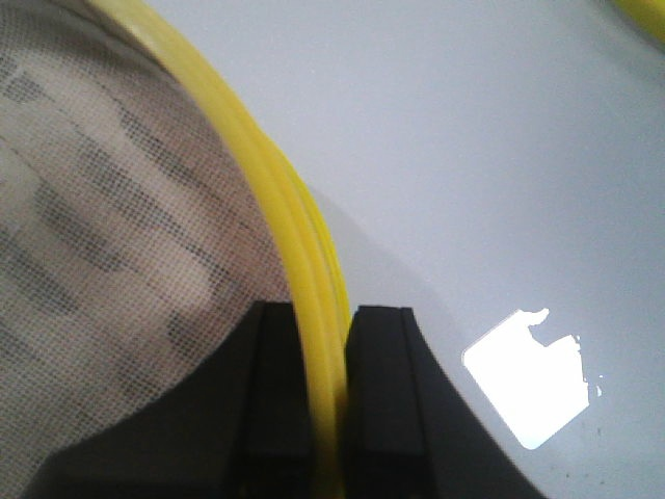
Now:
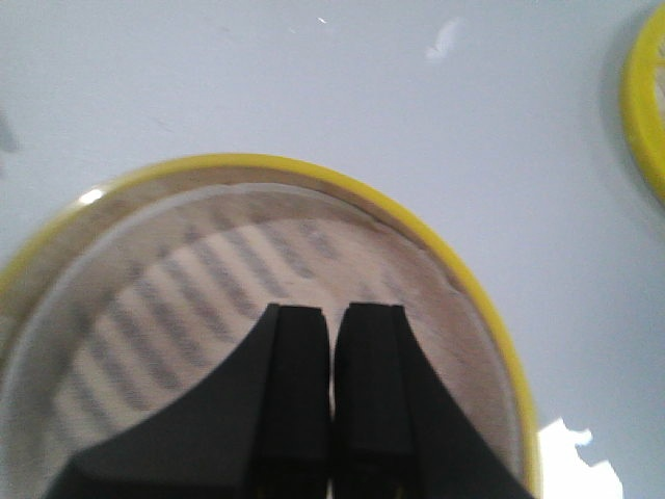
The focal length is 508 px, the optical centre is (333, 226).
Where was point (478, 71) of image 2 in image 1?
out of view
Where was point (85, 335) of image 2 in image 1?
out of view
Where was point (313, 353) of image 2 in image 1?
on the gripper
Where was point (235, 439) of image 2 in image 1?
on the gripper
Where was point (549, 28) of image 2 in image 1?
out of view
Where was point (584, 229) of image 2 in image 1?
[489, 43]
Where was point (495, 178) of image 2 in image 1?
out of view
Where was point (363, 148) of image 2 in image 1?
out of view
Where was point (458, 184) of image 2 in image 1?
out of view
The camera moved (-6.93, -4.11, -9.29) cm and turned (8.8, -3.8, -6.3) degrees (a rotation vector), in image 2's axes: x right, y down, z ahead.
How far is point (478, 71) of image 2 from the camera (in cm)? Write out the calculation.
Match in image 1: out of view, so can't triangulate
Depth ≈ 37.6 cm
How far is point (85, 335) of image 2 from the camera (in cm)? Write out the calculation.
Match in image 1: out of view, so can't triangulate
Depth ≈ 21.5 cm
